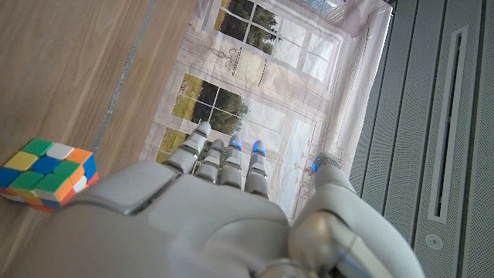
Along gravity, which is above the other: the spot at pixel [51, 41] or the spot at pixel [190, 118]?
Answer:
The spot at pixel [190, 118] is higher.
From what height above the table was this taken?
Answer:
It's 17.8 centimetres up.
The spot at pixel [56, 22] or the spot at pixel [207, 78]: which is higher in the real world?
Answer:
It's the spot at pixel [207, 78].
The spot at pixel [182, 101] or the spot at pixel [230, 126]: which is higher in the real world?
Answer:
It's the spot at pixel [230, 126].
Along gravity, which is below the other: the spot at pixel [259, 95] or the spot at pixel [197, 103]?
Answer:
It's the spot at pixel [197, 103].
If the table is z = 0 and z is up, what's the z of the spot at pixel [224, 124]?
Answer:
Its height is 23.0 centimetres.
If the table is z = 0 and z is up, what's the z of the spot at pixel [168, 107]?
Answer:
Its height is 3.3 centimetres.
